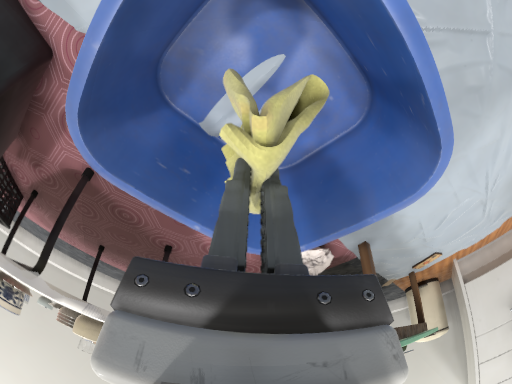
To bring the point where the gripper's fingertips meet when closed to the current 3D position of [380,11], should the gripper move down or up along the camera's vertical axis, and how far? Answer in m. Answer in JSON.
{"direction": "up", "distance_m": 0.102}

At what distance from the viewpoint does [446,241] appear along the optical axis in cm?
62.4

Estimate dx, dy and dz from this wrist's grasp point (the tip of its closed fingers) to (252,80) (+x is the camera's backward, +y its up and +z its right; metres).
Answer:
(-0.105, 0.132, -0.005)

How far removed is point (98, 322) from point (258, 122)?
0.43 meters

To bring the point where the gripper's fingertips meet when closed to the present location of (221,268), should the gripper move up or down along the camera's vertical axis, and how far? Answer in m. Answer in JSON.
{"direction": "down", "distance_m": 0.043}

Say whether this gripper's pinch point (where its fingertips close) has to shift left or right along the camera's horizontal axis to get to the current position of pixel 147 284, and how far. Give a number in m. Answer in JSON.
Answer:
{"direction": "left", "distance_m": 0.030}

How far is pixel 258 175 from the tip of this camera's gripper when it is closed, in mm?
48

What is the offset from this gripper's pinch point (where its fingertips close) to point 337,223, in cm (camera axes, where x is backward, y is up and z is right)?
(-11.8, -6.0, 11.0)

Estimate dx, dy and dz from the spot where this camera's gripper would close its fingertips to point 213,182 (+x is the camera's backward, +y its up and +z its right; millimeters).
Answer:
(-151, -4, -62)

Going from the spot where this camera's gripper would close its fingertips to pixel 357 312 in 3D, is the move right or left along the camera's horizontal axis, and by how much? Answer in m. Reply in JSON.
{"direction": "right", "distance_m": 0.029}

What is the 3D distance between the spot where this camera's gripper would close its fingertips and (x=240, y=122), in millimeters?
182

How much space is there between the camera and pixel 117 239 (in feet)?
2.26

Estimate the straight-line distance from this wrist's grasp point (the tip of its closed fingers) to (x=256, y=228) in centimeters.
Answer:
18.8

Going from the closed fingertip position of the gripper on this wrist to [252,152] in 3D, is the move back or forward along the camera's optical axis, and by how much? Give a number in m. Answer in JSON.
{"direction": "back", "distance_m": 0.057}

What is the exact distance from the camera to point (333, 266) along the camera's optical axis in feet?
2.47

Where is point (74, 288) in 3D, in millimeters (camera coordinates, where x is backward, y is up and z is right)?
(-943, -588, -1106)

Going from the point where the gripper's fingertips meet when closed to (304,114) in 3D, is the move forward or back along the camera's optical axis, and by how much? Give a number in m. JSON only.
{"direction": "back", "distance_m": 0.040}

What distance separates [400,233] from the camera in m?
0.57

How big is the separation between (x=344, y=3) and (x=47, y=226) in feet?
4.07

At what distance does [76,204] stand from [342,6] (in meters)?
0.78
